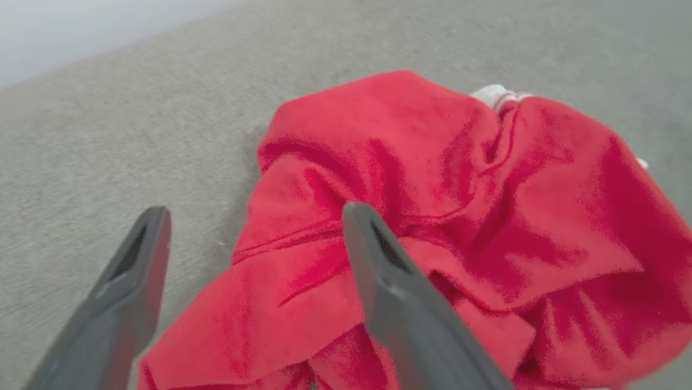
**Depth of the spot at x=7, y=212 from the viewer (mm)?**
231 mm

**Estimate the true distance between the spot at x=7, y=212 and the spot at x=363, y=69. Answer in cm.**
26.9 cm

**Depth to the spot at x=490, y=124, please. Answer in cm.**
23.6 cm

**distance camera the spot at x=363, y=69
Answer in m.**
0.347 m

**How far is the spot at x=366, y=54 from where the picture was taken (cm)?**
36.2 cm

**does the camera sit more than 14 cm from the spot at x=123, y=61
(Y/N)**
Y

